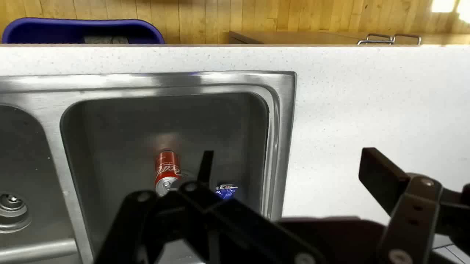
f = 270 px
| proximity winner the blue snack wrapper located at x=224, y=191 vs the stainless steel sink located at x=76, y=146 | stainless steel sink |
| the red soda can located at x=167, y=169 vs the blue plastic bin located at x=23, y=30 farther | blue plastic bin |
